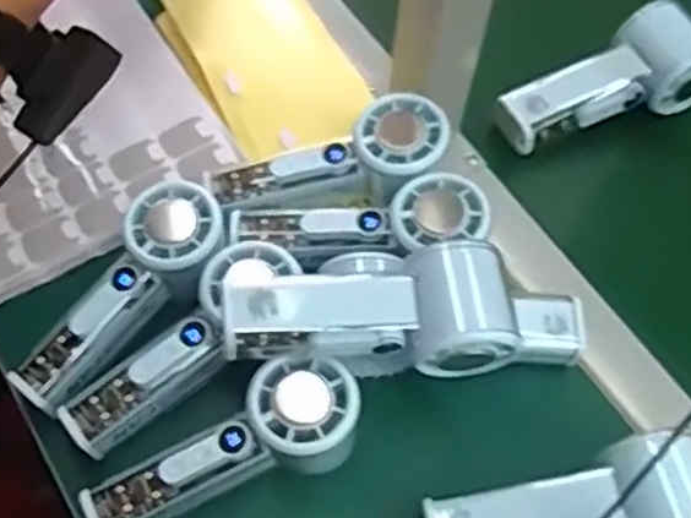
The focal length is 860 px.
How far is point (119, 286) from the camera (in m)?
0.48
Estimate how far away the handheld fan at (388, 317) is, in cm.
45.4
